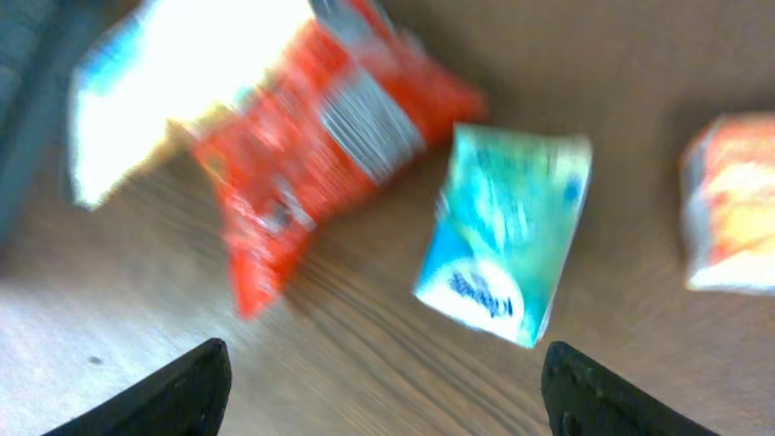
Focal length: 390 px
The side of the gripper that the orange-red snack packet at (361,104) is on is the left.
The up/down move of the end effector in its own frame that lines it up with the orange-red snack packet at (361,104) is 4.4 cm up.
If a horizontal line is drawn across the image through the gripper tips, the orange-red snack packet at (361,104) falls above it.
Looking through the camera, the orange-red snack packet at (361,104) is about 17.5 cm away.
